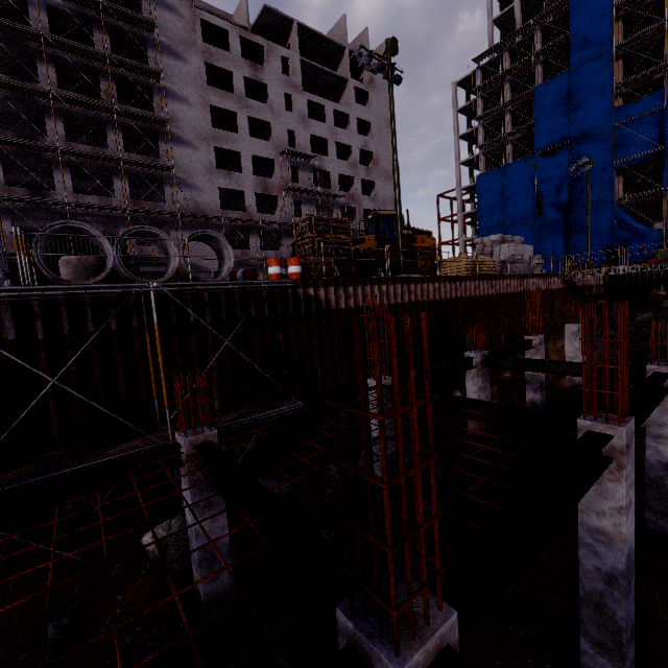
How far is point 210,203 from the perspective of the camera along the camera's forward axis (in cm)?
3362

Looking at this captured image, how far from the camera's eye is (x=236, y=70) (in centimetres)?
3494

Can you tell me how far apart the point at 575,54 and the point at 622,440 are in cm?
5303

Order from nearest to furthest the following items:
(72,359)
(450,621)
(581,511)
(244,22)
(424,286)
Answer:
(450,621) < (581,511) < (72,359) < (424,286) < (244,22)

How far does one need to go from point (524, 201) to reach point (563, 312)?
23.3 meters

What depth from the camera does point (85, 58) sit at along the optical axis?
27109mm

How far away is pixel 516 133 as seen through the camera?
4550cm

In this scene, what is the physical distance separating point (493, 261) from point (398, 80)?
41.7 feet

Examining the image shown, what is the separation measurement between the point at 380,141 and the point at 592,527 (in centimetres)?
5253

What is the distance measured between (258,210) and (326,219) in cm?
3257

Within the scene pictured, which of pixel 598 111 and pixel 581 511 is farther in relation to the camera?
pixel 598 111

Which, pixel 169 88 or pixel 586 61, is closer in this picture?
pixel 169 88

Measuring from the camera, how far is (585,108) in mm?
38375

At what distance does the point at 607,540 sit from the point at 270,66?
47.5m

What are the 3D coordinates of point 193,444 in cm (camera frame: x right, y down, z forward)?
(-253, 199, 602)

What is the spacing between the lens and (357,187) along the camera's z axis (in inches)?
1791

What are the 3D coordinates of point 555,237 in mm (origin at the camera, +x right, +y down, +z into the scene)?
(28015, -12195, 42188)

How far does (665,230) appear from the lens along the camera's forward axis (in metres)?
35.6

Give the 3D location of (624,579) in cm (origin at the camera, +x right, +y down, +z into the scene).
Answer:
(452, 382, 519)

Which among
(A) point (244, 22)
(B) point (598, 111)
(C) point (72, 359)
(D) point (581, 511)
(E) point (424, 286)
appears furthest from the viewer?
(A) point (244, 22)

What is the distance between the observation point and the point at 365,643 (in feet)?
7.15

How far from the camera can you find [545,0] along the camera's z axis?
4775 cm

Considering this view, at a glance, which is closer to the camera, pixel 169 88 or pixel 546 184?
pixel 169 88
